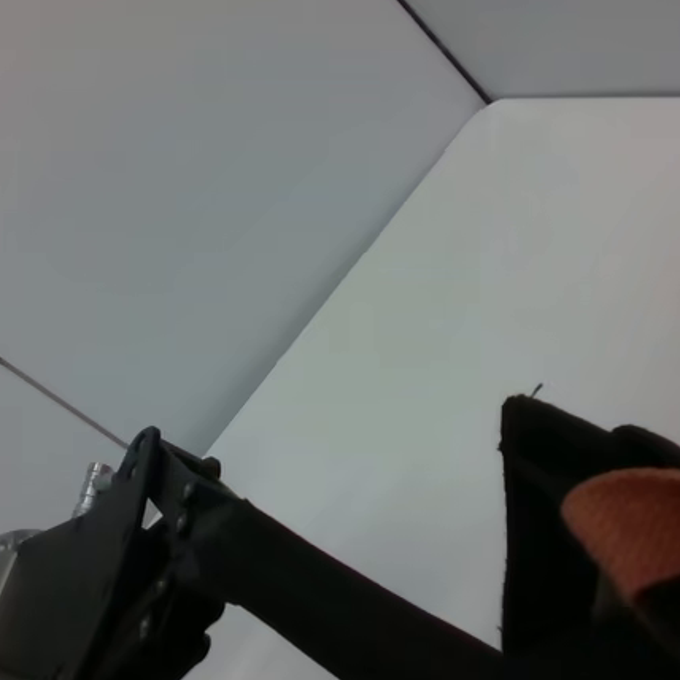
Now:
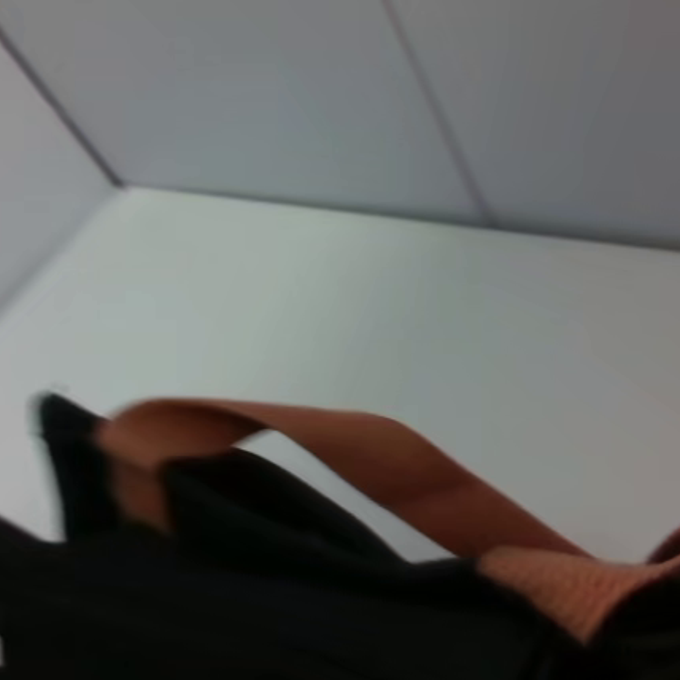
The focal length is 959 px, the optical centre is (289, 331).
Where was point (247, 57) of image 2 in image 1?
out of view
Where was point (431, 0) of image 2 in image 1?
out of view
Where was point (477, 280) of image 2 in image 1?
out of view
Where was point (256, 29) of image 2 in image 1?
out of view
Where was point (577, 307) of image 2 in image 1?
out of view
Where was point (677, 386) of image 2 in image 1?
out of view
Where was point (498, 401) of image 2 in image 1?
out of view
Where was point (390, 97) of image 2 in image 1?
out of view
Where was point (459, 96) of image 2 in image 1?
out of view
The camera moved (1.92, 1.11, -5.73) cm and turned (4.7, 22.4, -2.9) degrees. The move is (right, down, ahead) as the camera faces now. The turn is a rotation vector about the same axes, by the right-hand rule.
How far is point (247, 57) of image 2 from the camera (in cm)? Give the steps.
In image 1: out of view, so can't triangulate
Estimated depth: about 58.6 cm
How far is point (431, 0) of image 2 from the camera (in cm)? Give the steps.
In image 1: out of view, so can't triangulate
Estimated depth: about 44.4 cm
